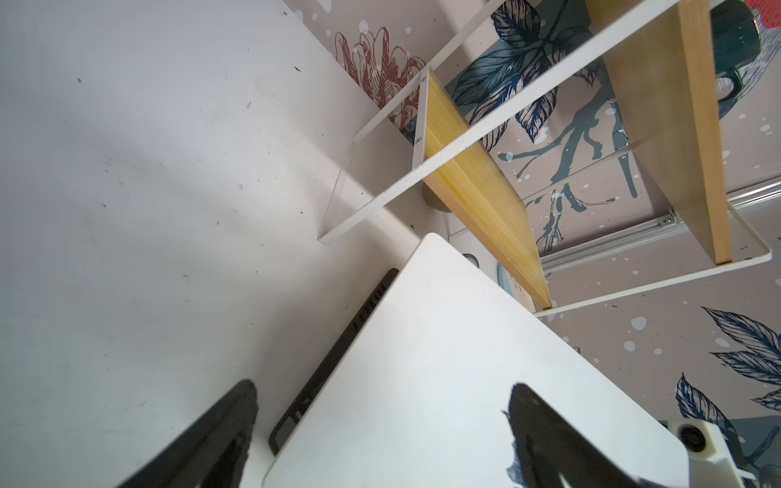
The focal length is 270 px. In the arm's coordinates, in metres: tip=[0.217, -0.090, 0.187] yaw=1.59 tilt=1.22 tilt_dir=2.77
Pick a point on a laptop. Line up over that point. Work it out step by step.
Laptop: pixel (443, 380)
Spot straight below the gripper: (208, 413)
Gap right in the image ≈ 0.106 m
Gap up in the image ≈ 0.018 m
Image right, in the arm's axes = (cos(yaw), sin(yaw)) = (cos(1.59), sin(1.59)) = (-0.019, 1.000)
Image up, in the arm's axes = (-sin(yaw), cos(yaw)) = (-1.000, -0.019)
Move = gap right × image right + gap up × image up = 0.106 × (-0.019, 1.000) + 0.018 × (-1.000, -0.019) = (-0.020, 0.106) m
New position = tip + move = (0.217, -0.090) + (-0.020, 0.106) = (0.197, 0.016) m
Distance to move = √((-0.020)² + 0.106²) = 0.108 m
Lined up to begin with (within 0.02 m)? 0.108 ≥ 0.02, so no
